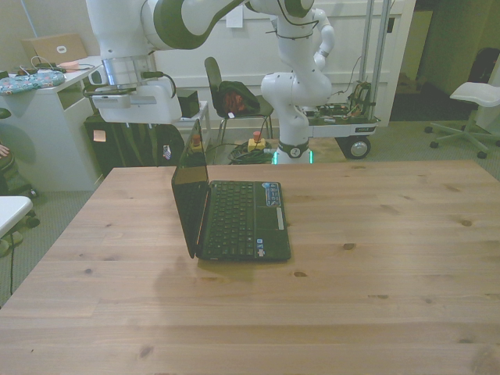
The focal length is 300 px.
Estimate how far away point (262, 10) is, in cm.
85.2
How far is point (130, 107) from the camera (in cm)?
60.8
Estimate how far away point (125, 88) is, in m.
0.579
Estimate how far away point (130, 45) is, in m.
0.545
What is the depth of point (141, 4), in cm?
56.4
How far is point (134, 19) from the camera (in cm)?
53.9
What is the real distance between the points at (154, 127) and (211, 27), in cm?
22.0
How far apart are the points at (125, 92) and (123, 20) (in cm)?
12.2
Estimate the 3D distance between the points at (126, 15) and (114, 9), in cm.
2.1
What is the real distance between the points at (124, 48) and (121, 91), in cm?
8.0
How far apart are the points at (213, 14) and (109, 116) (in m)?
0.298
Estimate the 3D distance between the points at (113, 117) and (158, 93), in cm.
14.6
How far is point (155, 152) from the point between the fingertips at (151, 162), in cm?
4.4
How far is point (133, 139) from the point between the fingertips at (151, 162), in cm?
6.3
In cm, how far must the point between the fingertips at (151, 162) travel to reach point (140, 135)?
6.4
